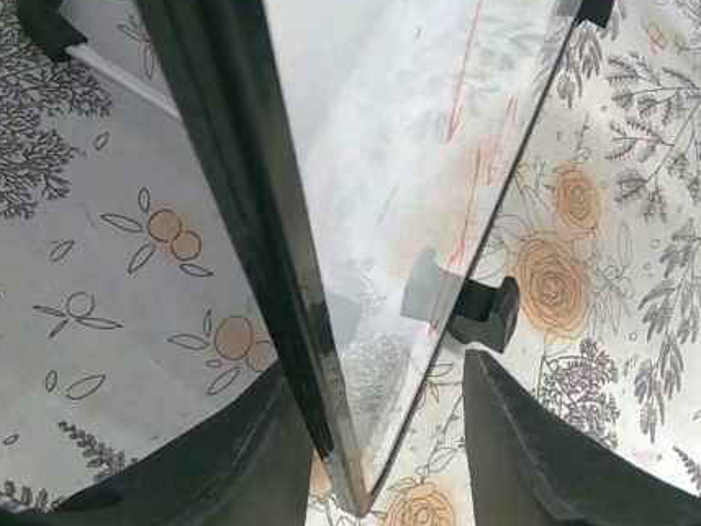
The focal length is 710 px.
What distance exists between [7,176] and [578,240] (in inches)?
7.95

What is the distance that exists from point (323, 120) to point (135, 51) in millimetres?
160

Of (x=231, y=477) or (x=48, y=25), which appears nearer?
(x=231, y=477)

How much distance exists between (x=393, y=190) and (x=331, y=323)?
2.4 centimetres

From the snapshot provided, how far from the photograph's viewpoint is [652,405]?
27.6cm

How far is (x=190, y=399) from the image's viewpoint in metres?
0.19

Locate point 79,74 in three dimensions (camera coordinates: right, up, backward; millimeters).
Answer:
(-74, 52, -200)

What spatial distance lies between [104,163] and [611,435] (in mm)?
202

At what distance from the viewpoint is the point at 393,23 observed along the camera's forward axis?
7.9 centimetres

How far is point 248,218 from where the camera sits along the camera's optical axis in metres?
0.06

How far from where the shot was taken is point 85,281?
187 mm

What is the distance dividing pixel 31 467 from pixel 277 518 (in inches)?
3.93

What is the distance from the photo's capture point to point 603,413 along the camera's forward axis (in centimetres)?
26.2

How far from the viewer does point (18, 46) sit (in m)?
0.19

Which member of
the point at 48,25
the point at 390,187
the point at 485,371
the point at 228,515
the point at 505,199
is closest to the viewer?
the point at 228,515

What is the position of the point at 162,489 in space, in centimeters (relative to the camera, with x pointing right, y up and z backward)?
(-2.0, -2.4, -7.6)

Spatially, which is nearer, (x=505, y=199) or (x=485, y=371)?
(x=485, y=371)

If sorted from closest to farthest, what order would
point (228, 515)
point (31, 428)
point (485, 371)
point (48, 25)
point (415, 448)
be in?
point (228, 515) < point (485, 371) < point (31, 428) < point (48, 25) < point (415, 448)

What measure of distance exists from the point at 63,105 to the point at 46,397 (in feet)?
0.25

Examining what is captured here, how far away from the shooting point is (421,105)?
4.08 inches

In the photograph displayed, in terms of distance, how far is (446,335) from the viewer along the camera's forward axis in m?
0.23

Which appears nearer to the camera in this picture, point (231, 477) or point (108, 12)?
point (231, 477)

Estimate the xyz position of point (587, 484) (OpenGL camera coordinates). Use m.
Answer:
(0.026, -0.024, -0.075)
